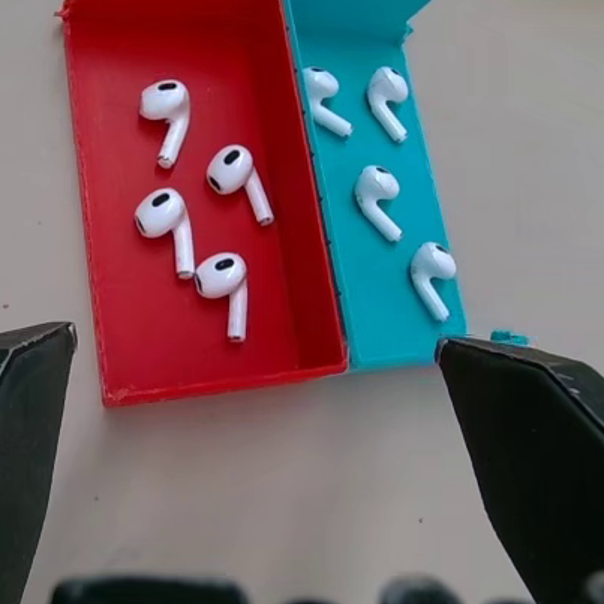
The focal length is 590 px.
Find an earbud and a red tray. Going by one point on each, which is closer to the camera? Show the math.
Earbud: at (161, 213), depth ~ 19.8 cm
Red tray: at (147, 18), depth ~ 22.0 cm
Compare the depths: 19.8 < 22.0
Closer to the camera: earbud
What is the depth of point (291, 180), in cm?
21.0
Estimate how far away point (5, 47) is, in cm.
21.2
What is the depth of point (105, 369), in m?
0.19
